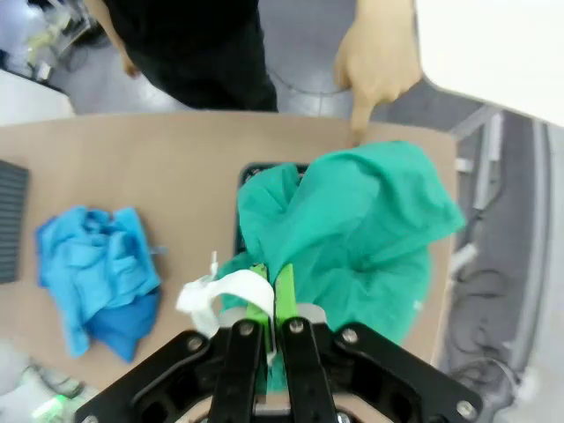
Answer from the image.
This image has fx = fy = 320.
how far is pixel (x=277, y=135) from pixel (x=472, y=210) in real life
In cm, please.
Best guess: 122 cm.
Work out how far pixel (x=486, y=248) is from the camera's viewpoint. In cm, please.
It's about 133 cm away.
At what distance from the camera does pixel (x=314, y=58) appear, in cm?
That's 146 cm.
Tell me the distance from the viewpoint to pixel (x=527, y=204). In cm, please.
Somewhere near 131 cm.
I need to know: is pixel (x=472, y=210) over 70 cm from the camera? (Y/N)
Y
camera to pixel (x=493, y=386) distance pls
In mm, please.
Its depth is about 1263 mm.
